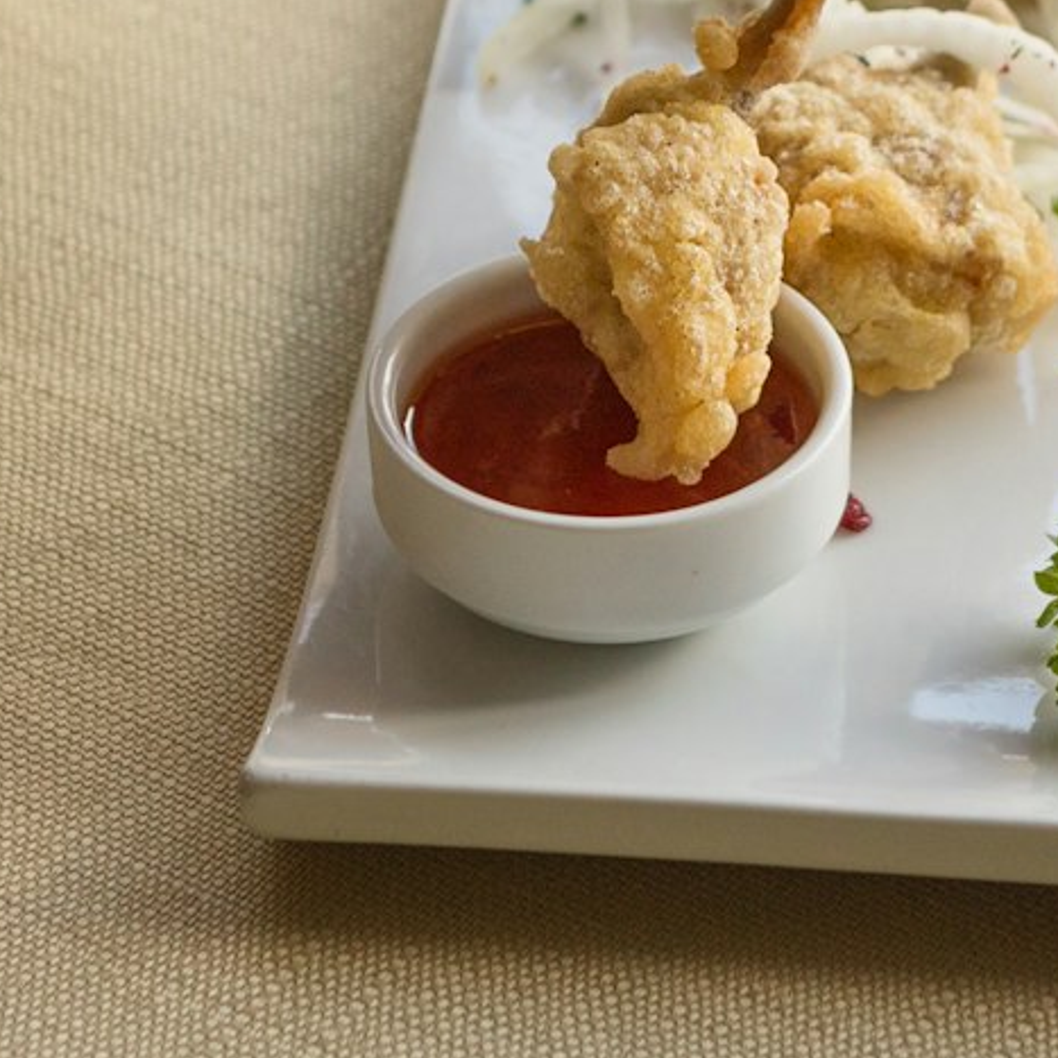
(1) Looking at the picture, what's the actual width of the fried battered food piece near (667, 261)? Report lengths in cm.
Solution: 3.0
